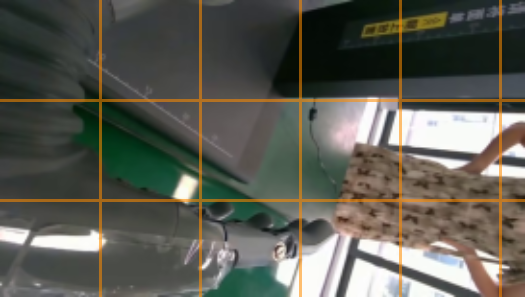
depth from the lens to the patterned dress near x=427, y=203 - 73.3 cm
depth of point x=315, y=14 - 35.8 cm
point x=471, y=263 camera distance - 76.6 cm
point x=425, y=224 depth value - 73.9 cm
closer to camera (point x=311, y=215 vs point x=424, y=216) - point x=311, y=215
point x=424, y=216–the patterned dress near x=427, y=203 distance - 3.8 cm
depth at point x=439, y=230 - 72.6 cm
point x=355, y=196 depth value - 82.3 cm
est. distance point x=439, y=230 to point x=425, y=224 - 3.8 cm
